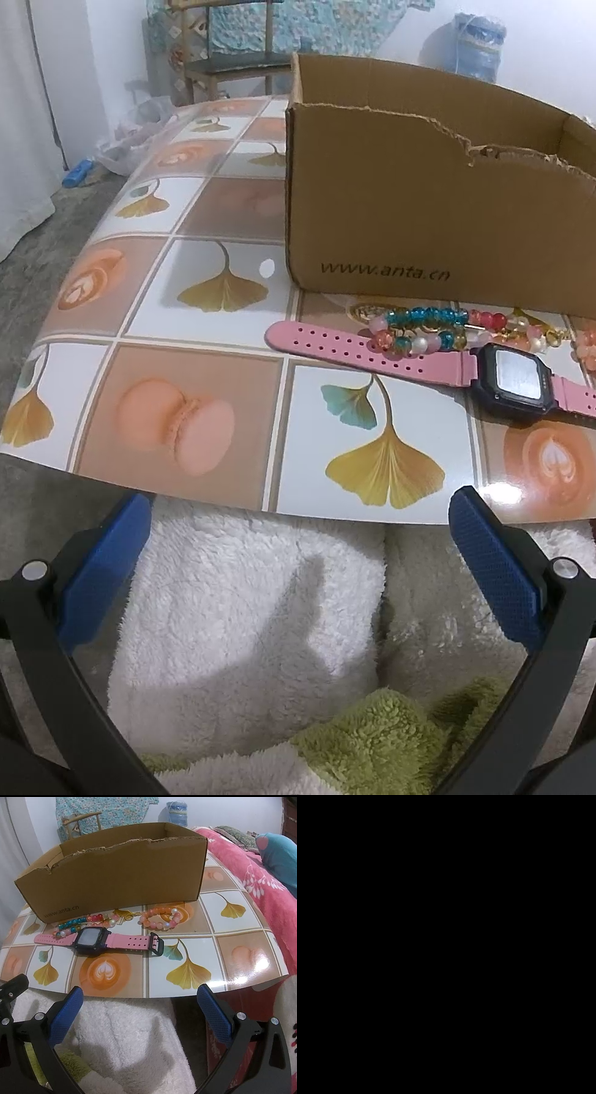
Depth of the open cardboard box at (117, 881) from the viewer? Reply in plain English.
I'd estimate 18.6 centimeters.
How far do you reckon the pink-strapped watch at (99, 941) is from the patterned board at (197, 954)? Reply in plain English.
I get 12.5 centimeters.
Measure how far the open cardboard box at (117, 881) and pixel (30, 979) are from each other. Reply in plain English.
Estimated: 20.0 centimeters.
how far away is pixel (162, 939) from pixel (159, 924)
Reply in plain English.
The distance is about 2.2 centimeters.
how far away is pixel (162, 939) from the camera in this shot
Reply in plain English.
Approximately 18.5 centimeters.
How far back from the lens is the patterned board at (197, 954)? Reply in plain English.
Close to 16.8 centimeters.
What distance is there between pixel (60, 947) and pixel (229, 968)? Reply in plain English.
They're about 24.2 centimeters apart.
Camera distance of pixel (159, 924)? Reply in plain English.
About 19.1 centimeters from the camera.
